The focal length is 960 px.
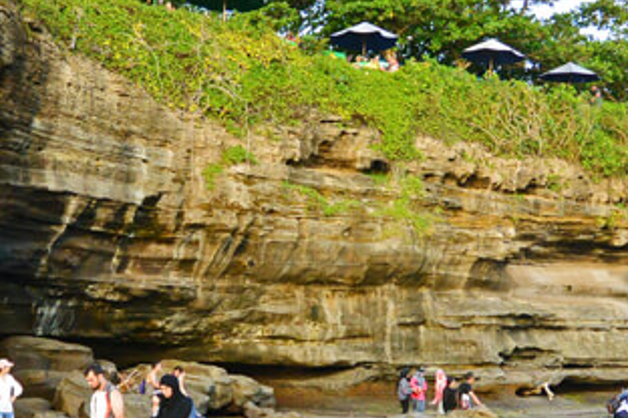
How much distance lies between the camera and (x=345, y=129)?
1243 inches

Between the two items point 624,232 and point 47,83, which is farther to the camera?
point 624,232

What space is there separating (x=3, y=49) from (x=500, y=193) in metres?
19.3

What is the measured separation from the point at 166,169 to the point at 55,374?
21.7 ft

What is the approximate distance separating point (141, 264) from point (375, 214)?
26.5ft

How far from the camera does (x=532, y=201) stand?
1393 inches

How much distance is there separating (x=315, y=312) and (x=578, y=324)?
1010 centimetres

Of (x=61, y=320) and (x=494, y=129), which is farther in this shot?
(x=494, y=129)

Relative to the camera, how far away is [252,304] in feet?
96.9

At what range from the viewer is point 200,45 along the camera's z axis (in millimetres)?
30180

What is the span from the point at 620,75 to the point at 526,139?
15939 mm

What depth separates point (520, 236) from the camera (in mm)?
34997

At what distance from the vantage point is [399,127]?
1326 inches

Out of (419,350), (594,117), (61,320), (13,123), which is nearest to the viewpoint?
(13,123)

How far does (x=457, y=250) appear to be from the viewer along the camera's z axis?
33117mm

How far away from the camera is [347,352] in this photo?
30891 millimetres

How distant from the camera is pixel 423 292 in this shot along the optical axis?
32603mm

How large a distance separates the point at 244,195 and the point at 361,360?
687 cm

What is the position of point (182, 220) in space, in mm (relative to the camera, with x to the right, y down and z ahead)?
(-3783, 313, 27350)

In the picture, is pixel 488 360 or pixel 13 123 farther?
pixel 488 360

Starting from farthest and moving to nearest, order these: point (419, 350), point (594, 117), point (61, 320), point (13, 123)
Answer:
point (594, 117), point (419, 350), point (61, 320), point (13, 123)

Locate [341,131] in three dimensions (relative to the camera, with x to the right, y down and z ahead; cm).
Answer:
(81, -243, 3146)

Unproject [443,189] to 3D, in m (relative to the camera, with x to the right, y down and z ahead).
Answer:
(4.32, -0.58, 33.58)
